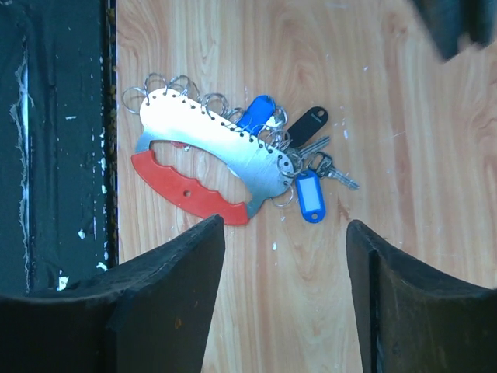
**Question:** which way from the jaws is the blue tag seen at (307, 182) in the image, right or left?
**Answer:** Right.

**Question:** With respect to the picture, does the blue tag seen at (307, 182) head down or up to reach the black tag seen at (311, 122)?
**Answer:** Up.

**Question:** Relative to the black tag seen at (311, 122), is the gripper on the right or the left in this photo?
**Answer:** Left.

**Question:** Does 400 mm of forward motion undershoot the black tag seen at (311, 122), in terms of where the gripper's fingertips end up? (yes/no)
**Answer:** No.

